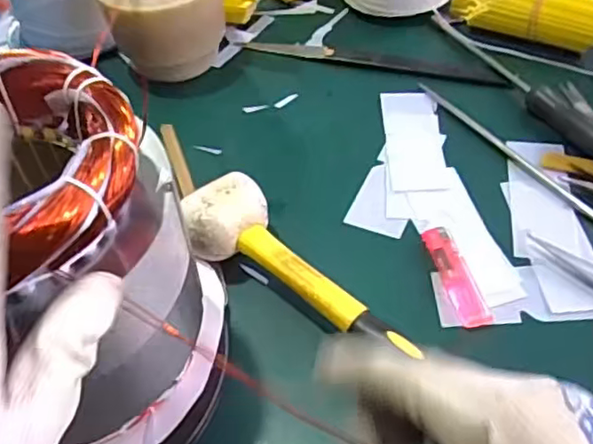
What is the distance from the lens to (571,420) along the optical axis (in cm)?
18.0

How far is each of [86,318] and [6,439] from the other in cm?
4.2

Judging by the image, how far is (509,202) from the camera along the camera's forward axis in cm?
46.5

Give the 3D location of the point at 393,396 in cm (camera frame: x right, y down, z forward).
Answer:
(3.4, 6.0, 21.3)

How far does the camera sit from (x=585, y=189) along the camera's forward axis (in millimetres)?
466

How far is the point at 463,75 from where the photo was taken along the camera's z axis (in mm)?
563

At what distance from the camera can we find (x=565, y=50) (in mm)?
578

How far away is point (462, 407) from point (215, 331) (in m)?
0.220

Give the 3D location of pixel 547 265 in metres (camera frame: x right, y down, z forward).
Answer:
(0.171, 0.030, 0.421)

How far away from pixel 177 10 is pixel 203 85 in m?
0.080

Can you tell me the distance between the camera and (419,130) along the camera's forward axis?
522 mm

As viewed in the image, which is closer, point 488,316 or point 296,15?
point 488,316

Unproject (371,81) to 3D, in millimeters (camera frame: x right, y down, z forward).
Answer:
(69, -129, 567)

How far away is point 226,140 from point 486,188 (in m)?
0.219

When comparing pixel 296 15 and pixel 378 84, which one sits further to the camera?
pixel 296 15

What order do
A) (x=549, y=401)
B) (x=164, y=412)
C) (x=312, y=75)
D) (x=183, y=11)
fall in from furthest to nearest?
1. (x=312, y=75)
2. (x=183, y=11)
3. (x=164, y=412)
4. (x=549, y=401)

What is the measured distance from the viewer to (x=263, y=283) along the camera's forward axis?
42.9 centimetres

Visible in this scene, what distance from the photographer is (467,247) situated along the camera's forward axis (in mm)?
438

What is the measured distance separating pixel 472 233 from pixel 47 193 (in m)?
0.307

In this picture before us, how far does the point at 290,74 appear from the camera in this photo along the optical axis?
589 millimetres

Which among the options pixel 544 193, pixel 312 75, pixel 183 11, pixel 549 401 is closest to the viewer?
pixel 549 401

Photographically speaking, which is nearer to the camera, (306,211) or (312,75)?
(306,211)

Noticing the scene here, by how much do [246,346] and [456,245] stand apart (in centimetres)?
16.4
